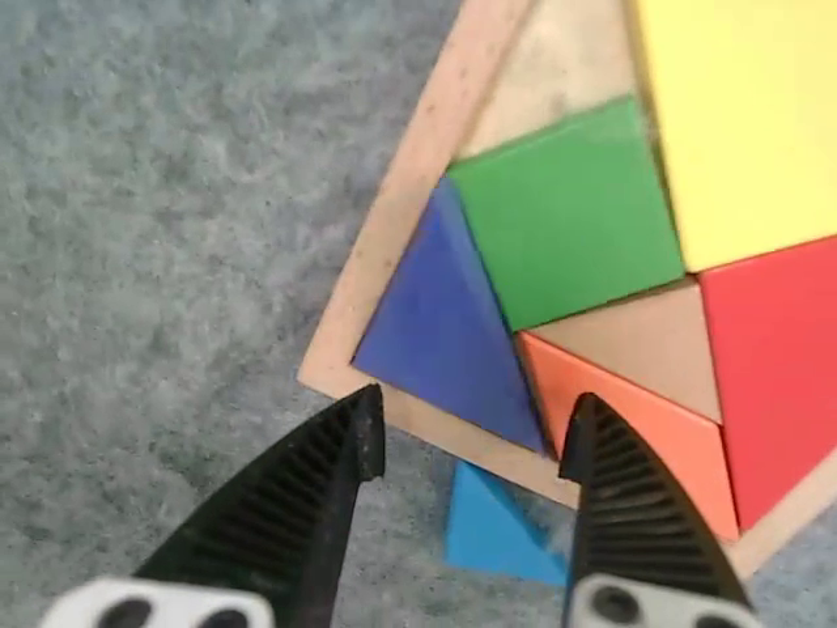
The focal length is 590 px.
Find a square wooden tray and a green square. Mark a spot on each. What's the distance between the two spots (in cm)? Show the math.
Square wooden tray: at (392, 249), depth ≈ 12.4 cm
Green square: at (568, 215), depth ≈ 11.7 cm
Offset across the image ≈ 3.6 cm
Depth offset = 12.4 − 11.7 = 0.7 cm
Distance = √(offset across the image² + depth offset²) = √(3.6² + 0.7²) = 3.7 cm
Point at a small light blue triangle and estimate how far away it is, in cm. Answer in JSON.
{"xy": [496, 529], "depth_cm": 15.7}
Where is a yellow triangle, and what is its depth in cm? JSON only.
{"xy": [746, 118], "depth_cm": 10.7}
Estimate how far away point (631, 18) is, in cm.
10.5
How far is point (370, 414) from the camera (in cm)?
11.8
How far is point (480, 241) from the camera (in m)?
0.121
